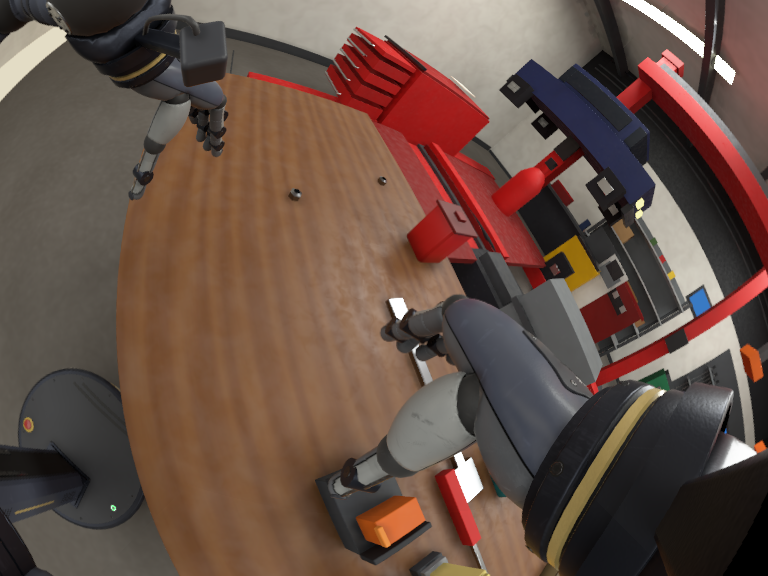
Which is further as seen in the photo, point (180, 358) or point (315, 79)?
point (315, 79)

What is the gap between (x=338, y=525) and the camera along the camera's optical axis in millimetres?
296

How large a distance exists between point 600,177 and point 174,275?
368.0 cm

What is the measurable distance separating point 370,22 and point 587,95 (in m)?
3.393

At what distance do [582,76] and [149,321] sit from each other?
4.546 metres

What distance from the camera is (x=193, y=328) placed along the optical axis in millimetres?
341

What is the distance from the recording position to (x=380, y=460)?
109 mm

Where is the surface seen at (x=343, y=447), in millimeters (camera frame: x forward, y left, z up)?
(384, 60, -237)

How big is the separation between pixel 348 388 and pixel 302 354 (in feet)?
0.299

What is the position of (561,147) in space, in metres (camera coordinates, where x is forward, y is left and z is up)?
(3.263, -2.528, 2.001)

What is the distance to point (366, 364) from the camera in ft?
1.592

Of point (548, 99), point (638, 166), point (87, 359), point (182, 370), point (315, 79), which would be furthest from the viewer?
point (315, 79)

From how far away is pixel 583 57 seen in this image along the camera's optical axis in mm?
4413

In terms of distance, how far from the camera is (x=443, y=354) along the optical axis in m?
0.213

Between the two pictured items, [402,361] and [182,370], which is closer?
[182,370]

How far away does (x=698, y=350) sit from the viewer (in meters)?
3.426

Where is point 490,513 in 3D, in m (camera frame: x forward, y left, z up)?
(0.453, -0.224, -0.475)

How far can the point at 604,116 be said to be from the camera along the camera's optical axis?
2.364 metres

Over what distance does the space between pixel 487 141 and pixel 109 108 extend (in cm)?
796.3

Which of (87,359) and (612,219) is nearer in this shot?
(87,359)

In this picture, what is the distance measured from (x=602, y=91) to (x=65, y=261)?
5.046 m

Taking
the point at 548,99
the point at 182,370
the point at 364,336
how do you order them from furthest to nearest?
the point at 548,99 > the point at 364,336 > the point at 182,370

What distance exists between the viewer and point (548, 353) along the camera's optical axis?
91mm
